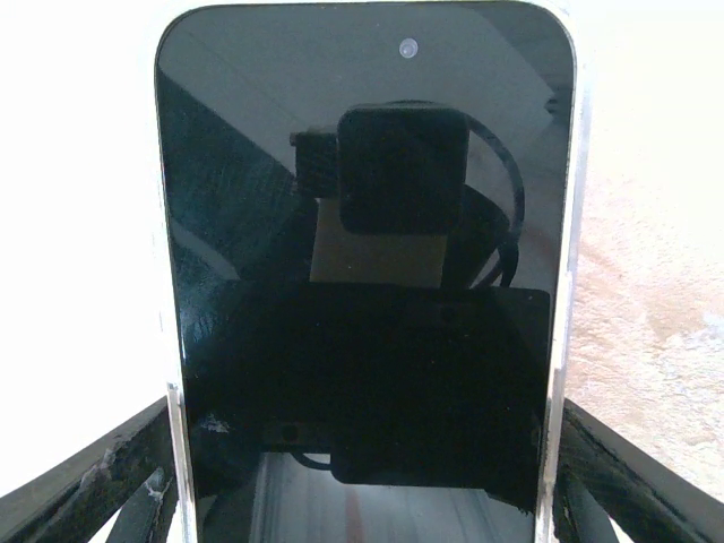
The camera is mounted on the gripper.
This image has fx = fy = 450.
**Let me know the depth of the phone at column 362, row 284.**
roughly 0.077 m

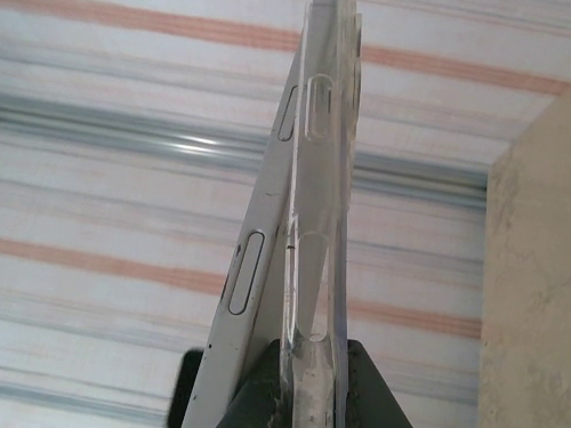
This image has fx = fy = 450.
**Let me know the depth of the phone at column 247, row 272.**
roughly 0.108 m

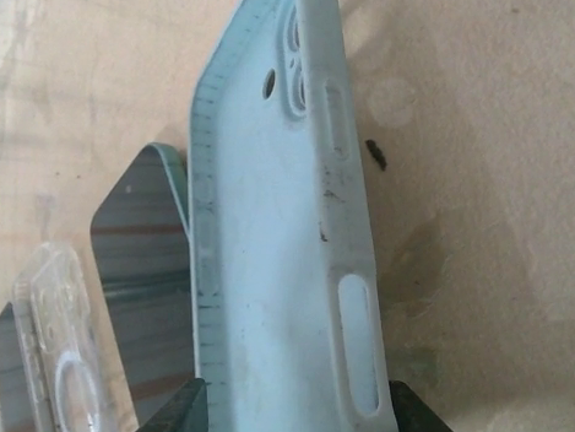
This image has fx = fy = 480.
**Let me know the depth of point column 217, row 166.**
roughly 0.156 m

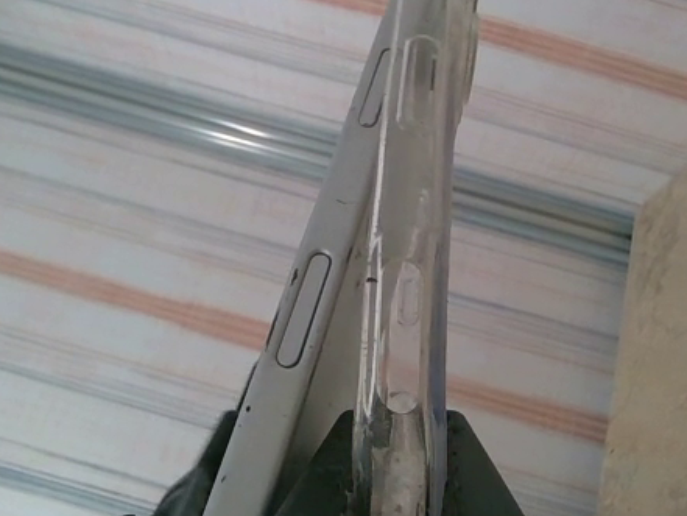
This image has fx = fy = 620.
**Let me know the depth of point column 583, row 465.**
roughly 0.723 m

